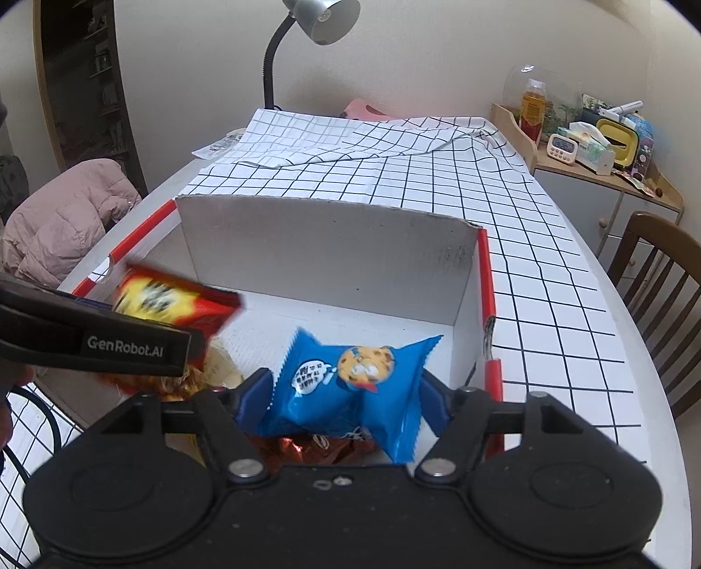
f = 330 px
1. Is pixel (127,414) nearer to the camera than pixel (483,113), or the other way round?
Options: pixel (483,113) | pixel (127,414)
pixel (127,414)
2. Is pixel (415,91) in excess of 1200 mm from the lens?
Options: Yes | No
No
3. How far away does pixel (394,287) sit from the point where this was shot?
Options: 192 mm | 414 mm | 282 mm | 131 mm
282 mm
4. How far does the camera sit from pixel (576,317)?
Options: 180 mm | 297 mm
297 mm
5. Estimate the distance between the camera and pixel (565,298).
Options: 557 mm | 318 mm | 104 mm | 181 mm
318 mm
6. Pixel (360,307): less than 100 mm from camera?
Options: No | Yes
No
7. Kindly provide the distance between pixel (394,287) and pixel (415,91).
Options: 1379 mm | 476 mm | 280 mm | 810 mm
810 mm
